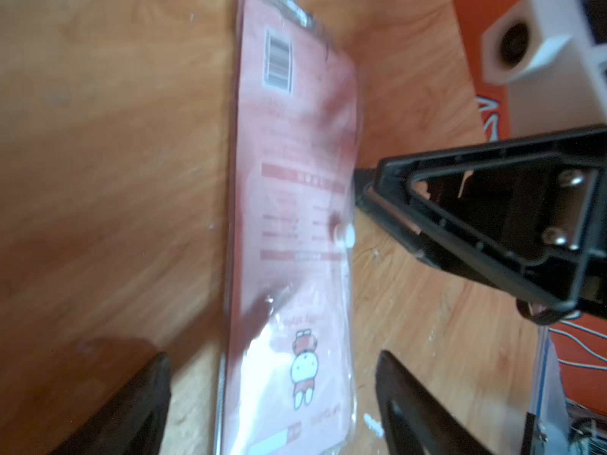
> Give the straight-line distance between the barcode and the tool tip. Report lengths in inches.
5.3 inches
